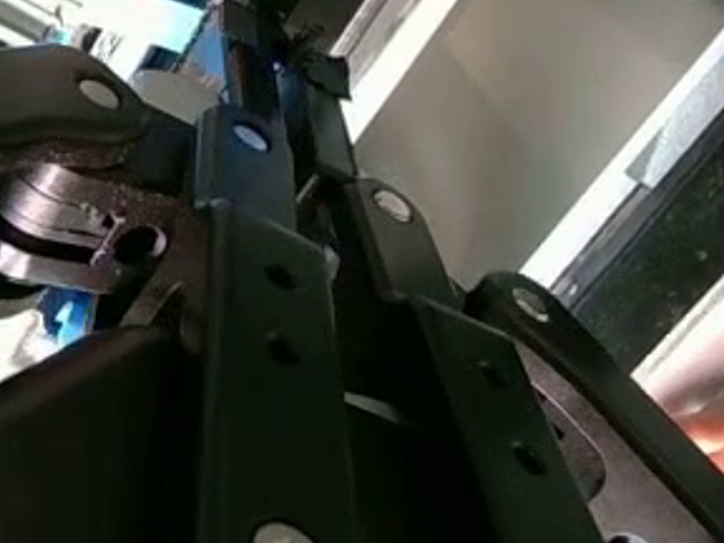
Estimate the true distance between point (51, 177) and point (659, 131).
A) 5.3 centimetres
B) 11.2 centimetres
B)
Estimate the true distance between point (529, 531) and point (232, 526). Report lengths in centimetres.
2.6 centimetres.
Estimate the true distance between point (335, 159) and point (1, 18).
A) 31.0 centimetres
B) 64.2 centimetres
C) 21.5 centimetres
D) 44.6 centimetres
C)
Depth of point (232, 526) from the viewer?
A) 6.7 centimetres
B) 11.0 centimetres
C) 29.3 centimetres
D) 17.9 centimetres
A)
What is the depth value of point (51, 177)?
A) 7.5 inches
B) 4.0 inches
B)
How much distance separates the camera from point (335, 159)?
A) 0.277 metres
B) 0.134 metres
B)
